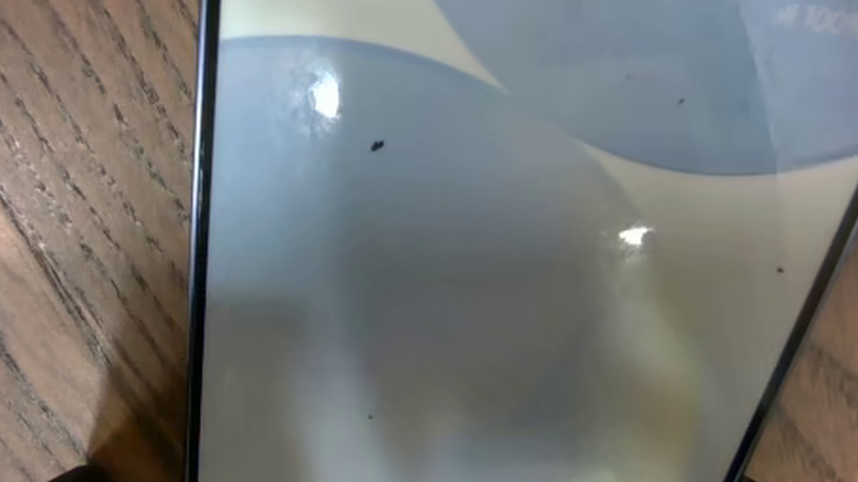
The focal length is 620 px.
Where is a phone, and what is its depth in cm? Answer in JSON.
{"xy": [547, 142], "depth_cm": 7.1}
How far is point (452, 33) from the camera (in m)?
0.067
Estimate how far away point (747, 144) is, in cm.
7.2
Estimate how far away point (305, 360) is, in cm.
8.2
